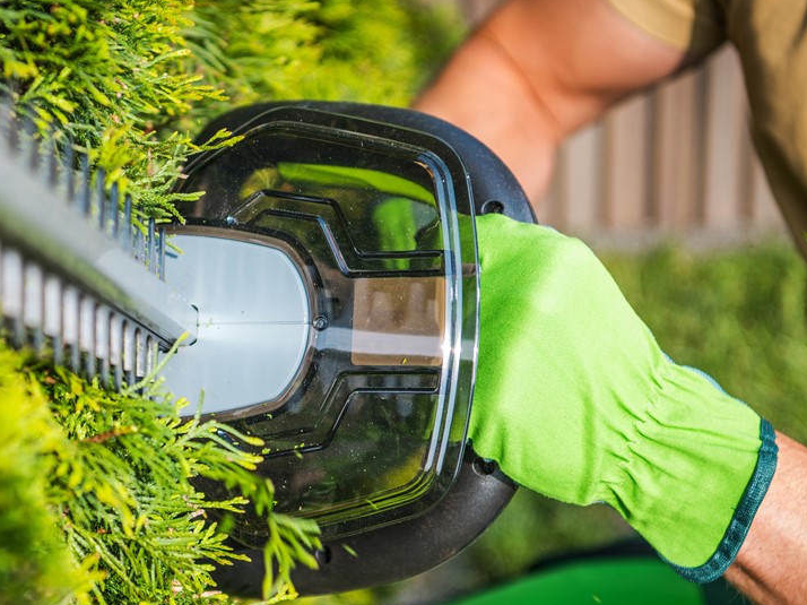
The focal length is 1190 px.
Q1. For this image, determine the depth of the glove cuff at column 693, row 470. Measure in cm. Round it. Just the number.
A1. 50

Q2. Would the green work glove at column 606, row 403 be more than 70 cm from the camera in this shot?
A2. no

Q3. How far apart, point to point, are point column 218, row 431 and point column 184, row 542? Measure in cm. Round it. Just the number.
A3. 5

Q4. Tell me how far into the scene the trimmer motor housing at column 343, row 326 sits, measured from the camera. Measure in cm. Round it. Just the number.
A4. 47

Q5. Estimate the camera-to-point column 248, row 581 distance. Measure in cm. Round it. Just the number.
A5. 49

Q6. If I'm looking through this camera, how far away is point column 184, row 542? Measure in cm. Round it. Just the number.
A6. 44

